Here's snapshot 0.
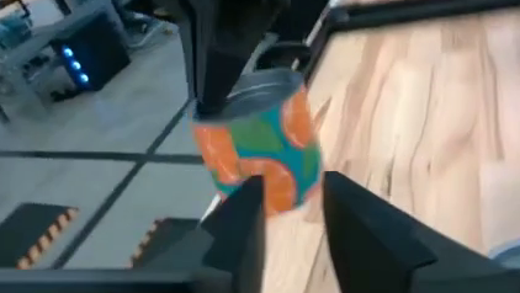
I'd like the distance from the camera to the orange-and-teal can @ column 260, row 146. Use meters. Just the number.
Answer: 0.19
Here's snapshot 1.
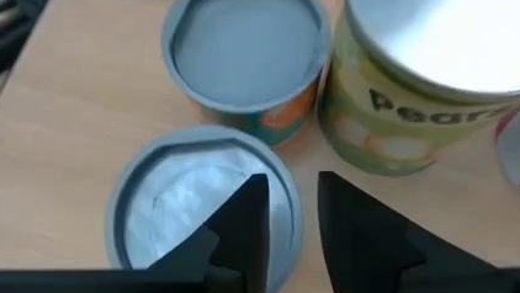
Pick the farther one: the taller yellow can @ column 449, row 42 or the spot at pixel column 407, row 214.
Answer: spot at pixel column 407, row 214
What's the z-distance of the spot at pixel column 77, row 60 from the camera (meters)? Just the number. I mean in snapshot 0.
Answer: 3.19
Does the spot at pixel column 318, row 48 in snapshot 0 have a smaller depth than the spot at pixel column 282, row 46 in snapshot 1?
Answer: No
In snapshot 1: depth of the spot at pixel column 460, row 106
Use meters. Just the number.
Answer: 0.11
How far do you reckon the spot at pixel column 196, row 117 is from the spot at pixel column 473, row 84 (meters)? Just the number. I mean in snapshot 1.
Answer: 0.13
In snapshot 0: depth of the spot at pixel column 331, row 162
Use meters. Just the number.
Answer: 0.45
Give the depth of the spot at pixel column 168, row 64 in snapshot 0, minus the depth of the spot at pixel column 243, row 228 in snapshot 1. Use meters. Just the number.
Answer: 3.22
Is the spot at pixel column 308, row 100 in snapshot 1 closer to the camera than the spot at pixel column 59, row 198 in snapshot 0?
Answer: Yes
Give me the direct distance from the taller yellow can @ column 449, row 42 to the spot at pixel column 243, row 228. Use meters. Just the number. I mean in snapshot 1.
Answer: 0.07
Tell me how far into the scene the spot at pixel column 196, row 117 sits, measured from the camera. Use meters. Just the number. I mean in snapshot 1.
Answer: 0.20
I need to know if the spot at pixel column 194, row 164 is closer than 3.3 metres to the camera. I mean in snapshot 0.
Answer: Yes
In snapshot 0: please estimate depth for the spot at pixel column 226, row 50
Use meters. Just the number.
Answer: 0.22
